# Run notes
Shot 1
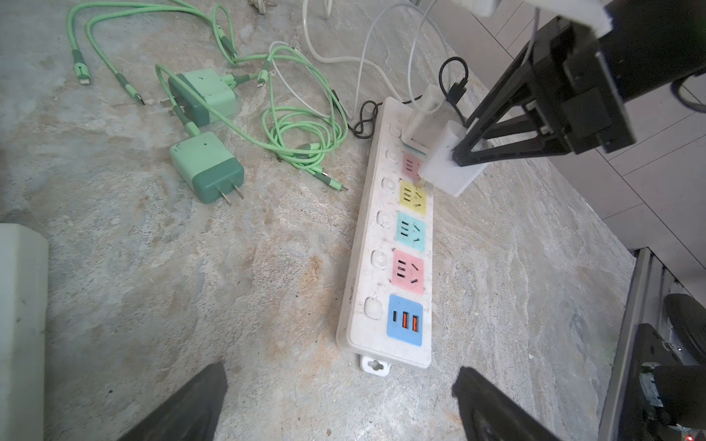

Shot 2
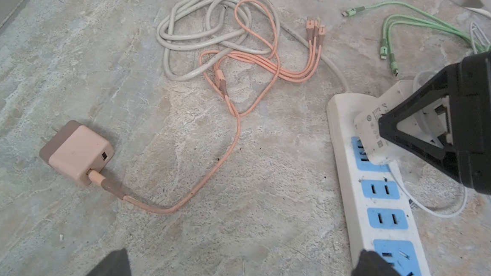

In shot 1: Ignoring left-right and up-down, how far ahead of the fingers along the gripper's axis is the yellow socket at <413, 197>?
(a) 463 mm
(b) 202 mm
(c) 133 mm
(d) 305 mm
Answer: (b) 202 mm
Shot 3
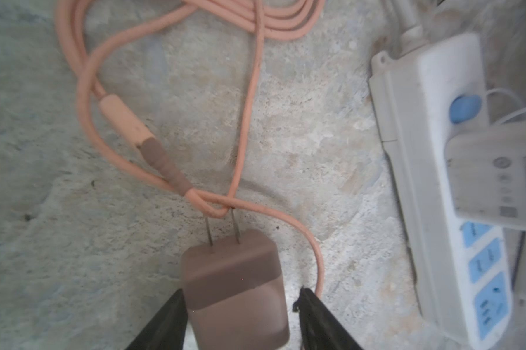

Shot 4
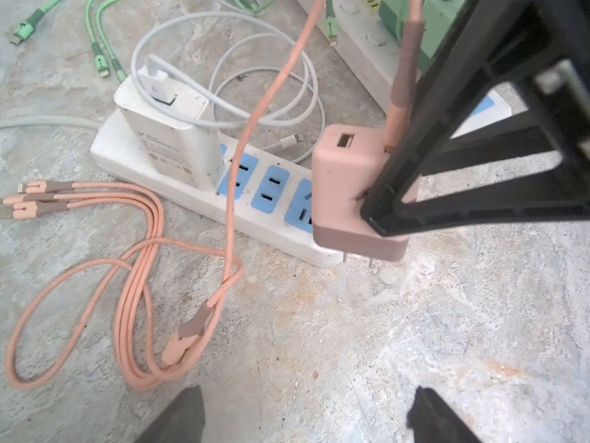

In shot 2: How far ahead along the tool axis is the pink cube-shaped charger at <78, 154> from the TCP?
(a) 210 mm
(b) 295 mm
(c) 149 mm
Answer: (c) 149 mm
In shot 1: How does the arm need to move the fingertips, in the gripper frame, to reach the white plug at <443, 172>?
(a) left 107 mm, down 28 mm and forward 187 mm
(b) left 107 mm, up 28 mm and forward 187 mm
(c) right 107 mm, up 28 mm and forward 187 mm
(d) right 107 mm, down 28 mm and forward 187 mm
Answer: (c) right 107 mm, up 28 mm and forward 187 mm
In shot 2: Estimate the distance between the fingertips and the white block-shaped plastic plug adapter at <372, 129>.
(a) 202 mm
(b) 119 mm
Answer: (a) 202 mm
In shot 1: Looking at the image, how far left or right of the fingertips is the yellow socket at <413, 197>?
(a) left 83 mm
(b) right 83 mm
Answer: (b) right 83 mm
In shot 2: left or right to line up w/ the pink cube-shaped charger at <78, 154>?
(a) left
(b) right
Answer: (a) left
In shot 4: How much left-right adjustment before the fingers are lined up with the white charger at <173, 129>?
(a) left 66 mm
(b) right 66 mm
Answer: (a) left 66 mm
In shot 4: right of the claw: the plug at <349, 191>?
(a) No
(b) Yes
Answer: (b) Yes
